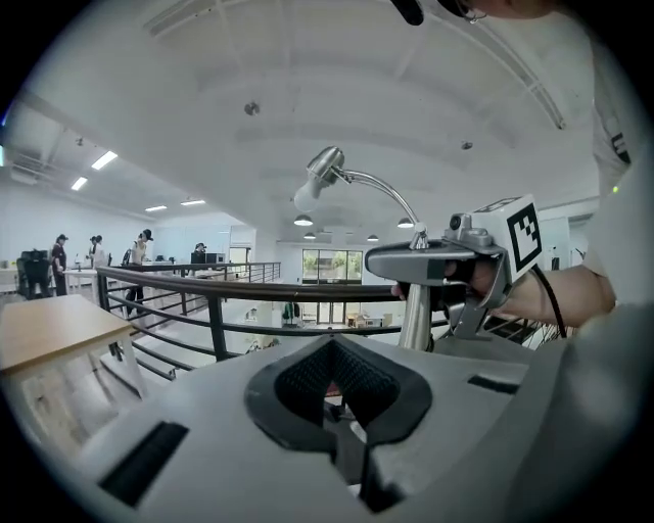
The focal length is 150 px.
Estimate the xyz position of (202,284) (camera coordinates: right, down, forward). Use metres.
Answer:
(-0.637, 0.125, 0.657)

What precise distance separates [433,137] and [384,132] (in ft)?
3.517

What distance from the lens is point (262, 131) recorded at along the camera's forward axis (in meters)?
2.435

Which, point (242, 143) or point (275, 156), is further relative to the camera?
point (275, 156)

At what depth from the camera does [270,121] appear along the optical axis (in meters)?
2.229

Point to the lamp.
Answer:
(328, 168)

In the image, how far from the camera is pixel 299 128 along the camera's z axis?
8.068ft

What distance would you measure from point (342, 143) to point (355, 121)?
2.065 feet

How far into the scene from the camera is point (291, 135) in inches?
103.60

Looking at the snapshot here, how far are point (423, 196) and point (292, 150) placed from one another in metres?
4.355

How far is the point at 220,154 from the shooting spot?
2.249 m

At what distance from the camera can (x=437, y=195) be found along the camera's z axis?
14.300 ft

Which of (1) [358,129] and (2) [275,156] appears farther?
(2) [275,156]

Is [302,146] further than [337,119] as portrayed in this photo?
Yes

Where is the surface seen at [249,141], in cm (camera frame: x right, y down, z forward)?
(-168.3, -257.5, 264.0)

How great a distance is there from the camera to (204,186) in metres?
2.145

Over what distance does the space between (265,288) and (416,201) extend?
5.970 m

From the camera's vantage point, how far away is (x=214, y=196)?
246.9 centimetres
